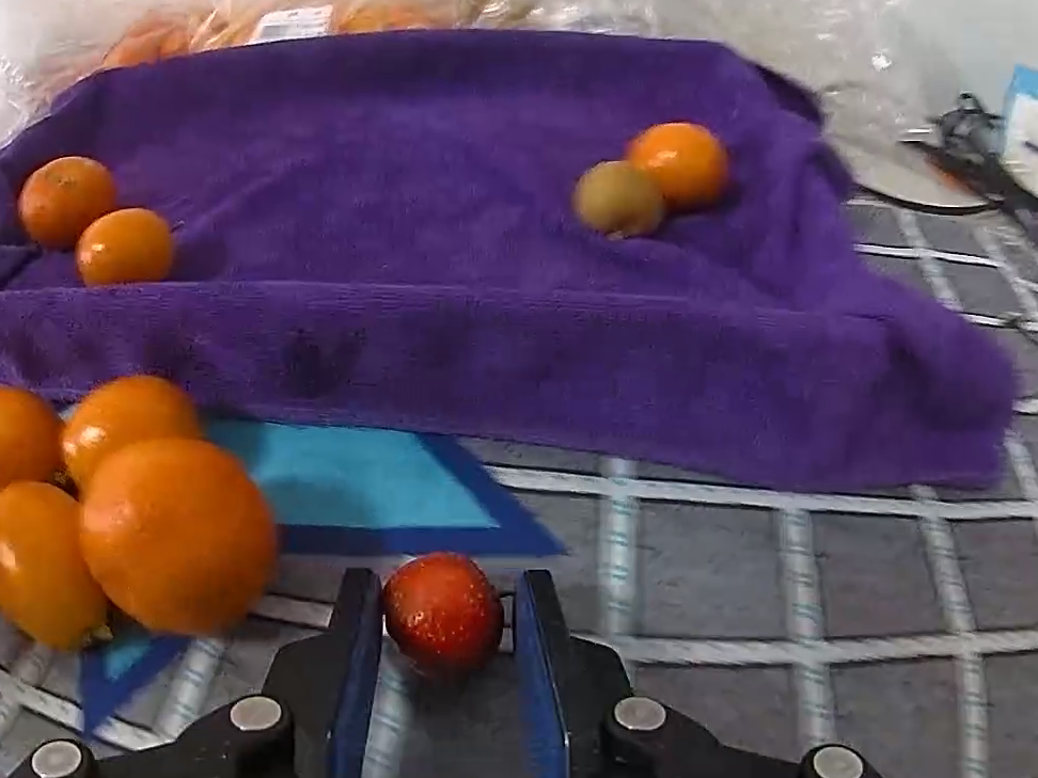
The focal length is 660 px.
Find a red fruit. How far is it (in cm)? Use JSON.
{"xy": [442, 604], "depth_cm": 10.7}
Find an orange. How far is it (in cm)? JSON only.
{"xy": [175, 527], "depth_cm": 11.3}
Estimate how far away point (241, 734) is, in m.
0.07
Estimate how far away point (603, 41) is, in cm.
25.9
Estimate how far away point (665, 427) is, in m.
0.15
